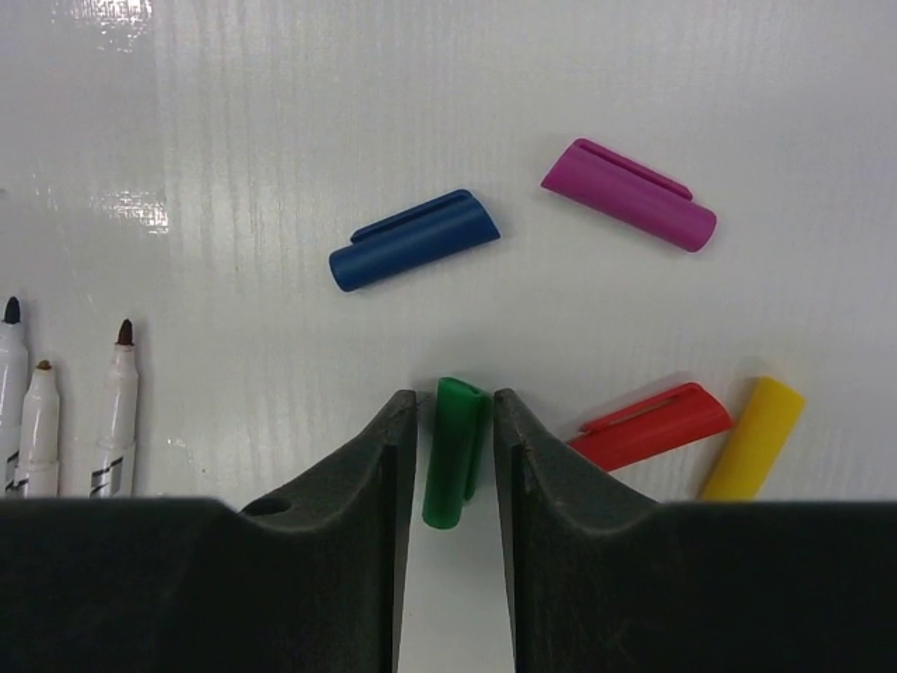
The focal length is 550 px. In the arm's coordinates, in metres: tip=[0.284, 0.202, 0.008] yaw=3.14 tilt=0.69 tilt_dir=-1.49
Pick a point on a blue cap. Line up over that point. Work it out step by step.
Blue cap: pixel (446, 225)
Where the gripper would land: (453, 402)
Gap right in the picture ≈ -0.001 m
Gap up in the picture ≈ 0.047 m
Picture right, in the arm's axes = (cos(yaw), sin(yaw)) = (cos(3.14), sin(3.14)) = (-1.000, 0.002)
Picture up, in the arm's axes = (-sin(yaw), cos(yaw)) = (-0.002, -1.000)
Move = gap right * picture right + gap up * picture up = -0.001 * (-1.000, 0.002) + 0.047 * (-0.002, -1.000) = (0.001, -0.047) m
New position = tip + move = (0.284, 0.202) + (0.001, -0.047) = (0.285, 0.155) m
Distance to move = sqrt(0.001^2 + (-0.047)^2) = 0.047 m
Already lined up (within 0.02 m)? 0.047 >= 0.02, so no
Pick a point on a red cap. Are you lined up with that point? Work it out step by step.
Red cap: pixel (683, 414)
Where the gripper would land: (453, 402)
Gap right in the picture ≈ 0.059 m
Gap up in the picture ≈ 0.000 m
Picture right, in the arm's axes = (cos(yaw), sin(yaw)) = (cos(3.14), sin(3.14)) = (-1.000, 0.002)
Picture up, in the arm's axes = (-sin(yaw), cos(yaw)) = (-0.002, -1.000)
Move = gap right * picture right + gap up * picture up = 0.059 * (-1.000, 0.002) + 0.000 * (-0.002, -1.000) = (-0.059, 0.000) m
New position = tip + move = (0.284, 0.202) + (-0.059, 0.000) = (0.225, 0.202) m
Distance to move = sqrt((-0.059)^2 + 0.000^2) = 0.059 m
Lined up (within 0.02 m)? 0.059 >= 0.02, so no
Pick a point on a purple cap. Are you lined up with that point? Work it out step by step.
Purple cap: pixel (590, 174)
Where the gripper would land: (453, 402)
Gap right in the picture ≈ 0.032 m
Gap up in the picture ≈ 0.059 m
Picture right, in the arm's axes = (cos(yaw), sin(yaw)) = (cos(3.14), sin(3.14)) = (-1.000, 0.002)
Picture up, in the arm's axes = (-sin(yaw), cos(yaw)) = (-0.002, -1.000)
Move = gap right * picture right + gap up * picture up = 0.032 * (-1.000, 0.002) + 0.059 * (-0.002, -1.000) = (-0.032, -0.059) m
New position = tip + move = (0.284, 0.202) + (-0.032, -0.059) = (0.252, 0.143) m
Distance to move = sqrt((-0.032)^2 + (-0.059)^2) = 0.067 m
Lined up (within 0.02 m)? 0.067 >= 0.02, so no
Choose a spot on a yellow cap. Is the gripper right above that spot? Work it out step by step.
Yellow cap: pixel (767, 421)
Where the gripper would land: (453, 402)
Gap right in the picture ≈ 0.081 m
Gap up in the picture ≈ -0.002 m
Picture right, in the arm's axes = (cos(yaw), sin(yaw)) = (cos(3.14), sin(3.14)) = (-1.000, 0.002)
Picture up, in the arm's axes = (-sin(yaw), cos(yaw)) = (-0.002, -1.000)
Move = gap right * picture right + gap up * picture up = 0.081 * (-1.000, 0.002) + (-0.002) * (-0.002, -1.000) = (-0.081, 0.002) m
New position = tip + move = (0.284, 0.202) + (-0.081, 0.002) = (0.203, 0.204) m
Distance to move = sqrt((-0.081)^2 + 0.002^2) = 0.081 m
Lined up (within 0.02 m)? 0.081 >= 0.02, so no
